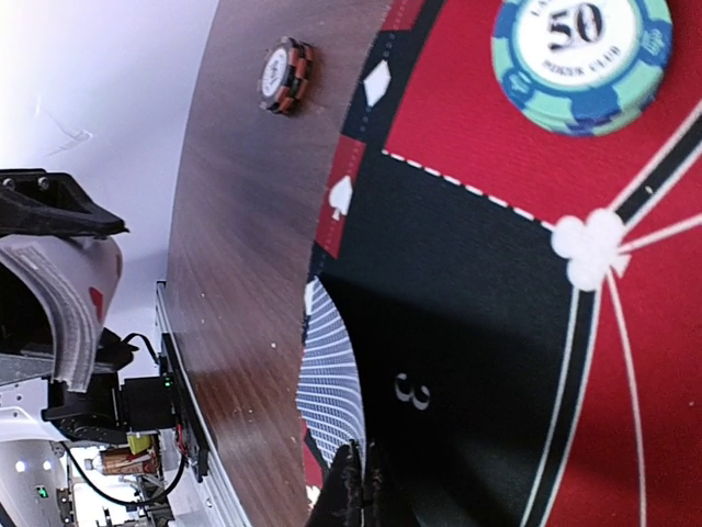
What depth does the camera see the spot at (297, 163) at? 16.5 cm.
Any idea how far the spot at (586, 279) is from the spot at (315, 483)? 14.0 cm.
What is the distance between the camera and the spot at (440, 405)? 9.4 cm.
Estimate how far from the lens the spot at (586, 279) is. 6.5 cm.
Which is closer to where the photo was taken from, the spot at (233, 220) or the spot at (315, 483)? The spot at (315, 483).
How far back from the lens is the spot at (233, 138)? 24.3 cm.
